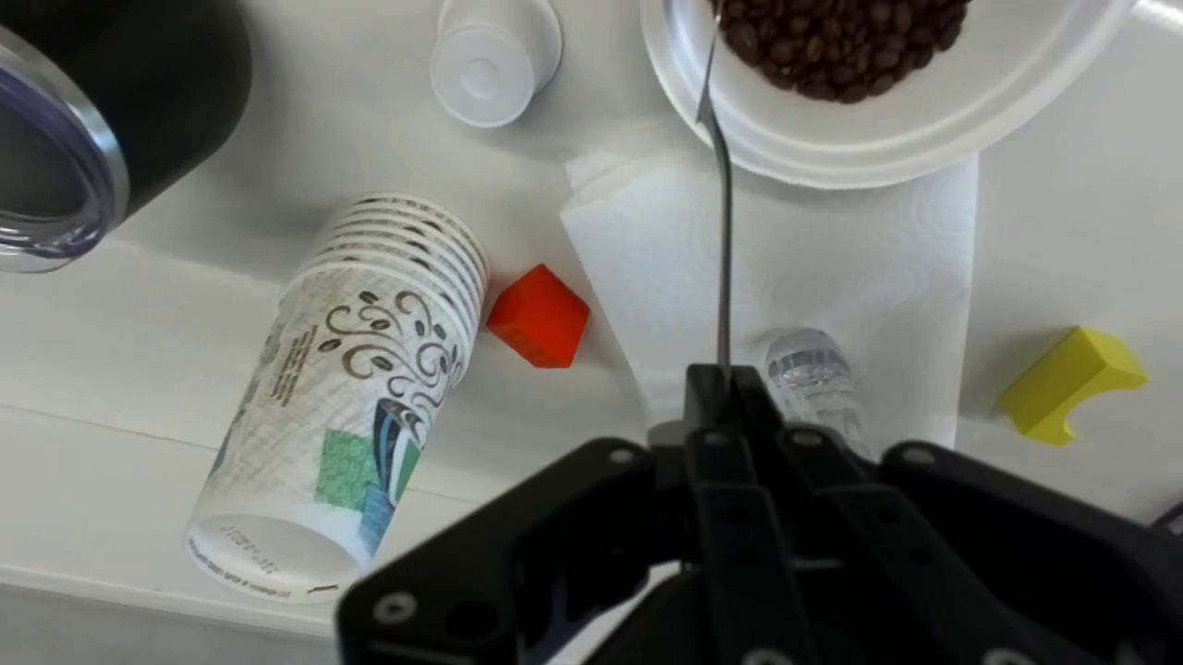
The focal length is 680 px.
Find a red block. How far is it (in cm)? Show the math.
Pixel: (538, 317)
Edges: (507, 288), (576, 353)
Apparent size = sqrt((576 - 507)^2 + (353 - 288)^2) = 95 px
Actual size: about 5.0 cm
Depth = focal length * actual size / apparent size = 680 * 5.0 / 95 = 35.8 cm
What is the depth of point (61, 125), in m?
0.192
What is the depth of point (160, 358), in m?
0.424
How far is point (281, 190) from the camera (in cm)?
33.4
